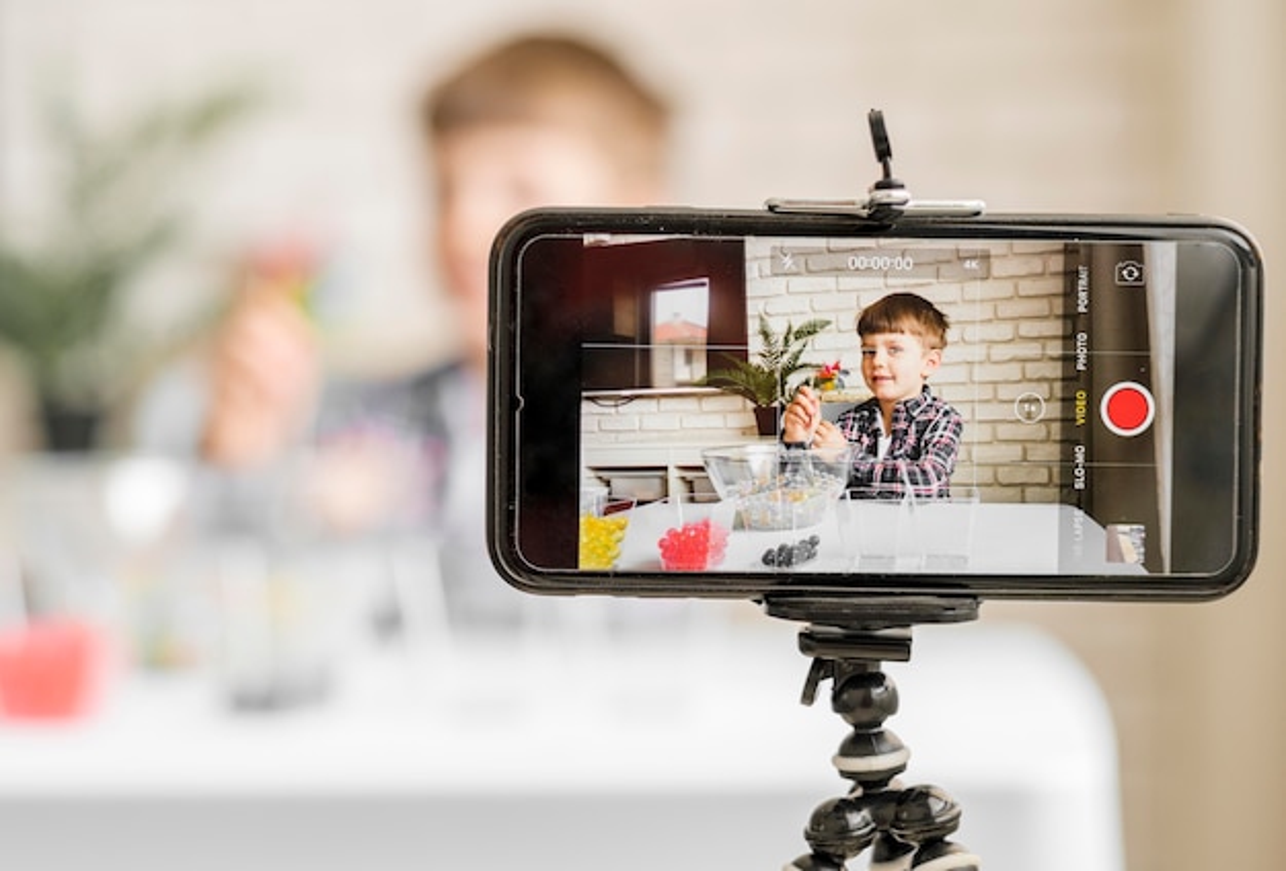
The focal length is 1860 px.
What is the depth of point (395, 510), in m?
1.080
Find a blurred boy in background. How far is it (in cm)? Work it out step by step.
Position in the image: (479, 185)
Endpoints: (331, 502), (602, 54)
Size in pixels = sqrt((602 - 331)**2 + (502 - 54)**2) = 524 px
True size ~ 30.6 cm
Distance from the camera = focal length * true size / size in pixels = 1860 * 30.6 / 524 = 108.6 cm
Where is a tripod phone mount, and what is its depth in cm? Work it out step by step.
Position in the image: (882, 194)
Endpoints: (769, 200), (985, 204)
Size in pixels = sqrt((985 - 769)**2 + (204 - 200)**2) = 216 px
True size ~ 4.3 cm
Distance from the camera = focal length * true size / size in pixels = 1860 * 4.3 / 216 = 37.0 cm
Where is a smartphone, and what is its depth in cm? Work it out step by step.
Position in the image: (785, 296)
Endpoints: (489, 401), (1254, 407)
Size in pixels = sqrt((1254 - 489)**2 + (407 - 401)**2) = 765 px
True size ~ 16.0 cm
Distance from the camera = focal length * true size / size in pixels = 1860 * 16.0 / 765 = 38.9 cm
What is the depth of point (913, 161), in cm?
109.8
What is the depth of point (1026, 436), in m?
0.388
